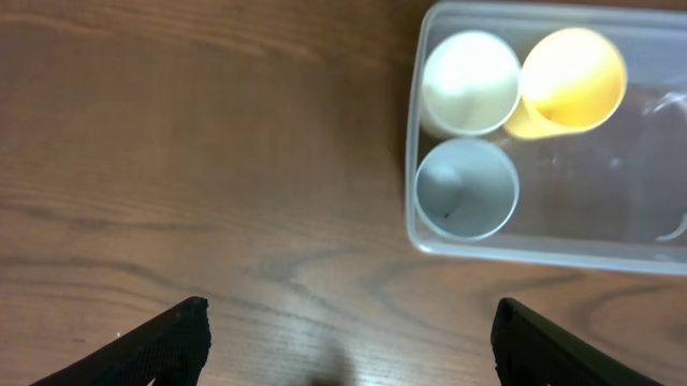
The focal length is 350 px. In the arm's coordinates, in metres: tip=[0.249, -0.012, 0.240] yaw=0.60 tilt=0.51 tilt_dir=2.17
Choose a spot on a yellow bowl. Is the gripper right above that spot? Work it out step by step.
Yellow bowl: at (573, 80)
Going straight down, the gripper lands at: (344, 240)
Error right in the image ≈ 0.189 m
Error up in the image ≈ 0.138 m
Image right, in the arm's axes = (cos(yaw), sin(yaw)) = (cos(0.60), sin(0.60)) = (0.825, 0.565)
Image up, in the arm's axes = (-sin(yaw), cos(yaw)) = (-0.565, 0.825)
Move = error right × image right + error up × image up = 0.189 × (0.825, 0.565) + 0.138 × (-0.565, 0.825) = (0.078, 0.221) m
Goal = tip + move = (0.249, -0.012) + (0.078, 0.221) = (0.327, 0.209) m
Distance to move = √(0.078² + 0.221²) = 0.234 m
Lined up (within 0.02 m)? 0.234 ≥ 0.02, so no
